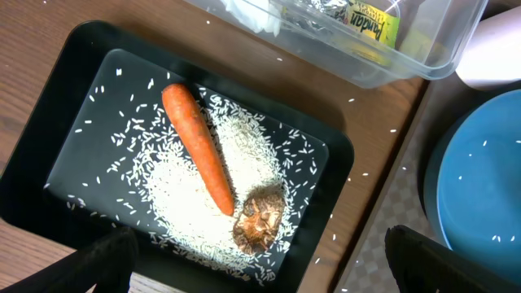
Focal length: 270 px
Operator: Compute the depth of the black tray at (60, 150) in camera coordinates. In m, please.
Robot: 0.255 meters
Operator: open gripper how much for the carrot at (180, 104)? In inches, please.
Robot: 1.0 inches
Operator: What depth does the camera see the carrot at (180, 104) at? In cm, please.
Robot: 23.9 centimeters
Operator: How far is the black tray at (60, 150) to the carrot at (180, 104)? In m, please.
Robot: 0.130 meters
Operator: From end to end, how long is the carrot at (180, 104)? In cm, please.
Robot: 13.2 centimeters
